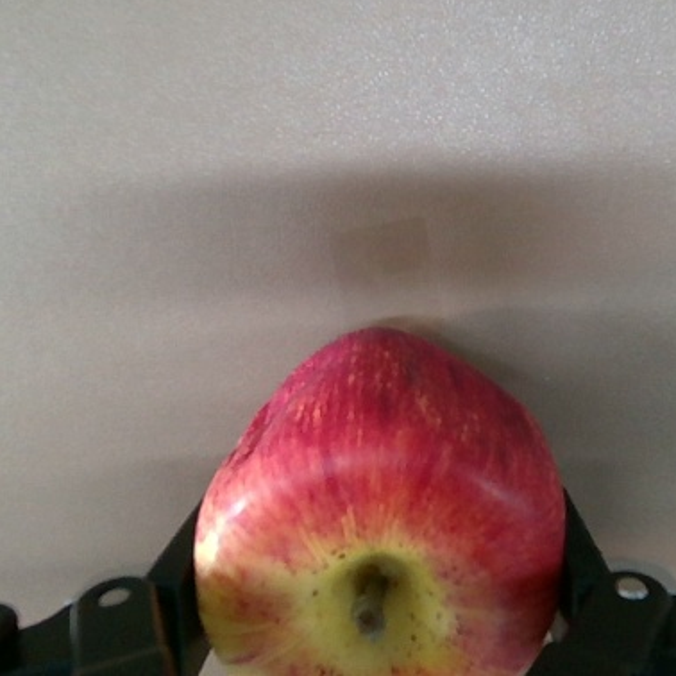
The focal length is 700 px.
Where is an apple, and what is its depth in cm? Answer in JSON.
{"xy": [381, 515], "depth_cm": 11.0}
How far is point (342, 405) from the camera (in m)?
0.117
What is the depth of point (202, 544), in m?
0.117
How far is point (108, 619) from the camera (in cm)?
10.4
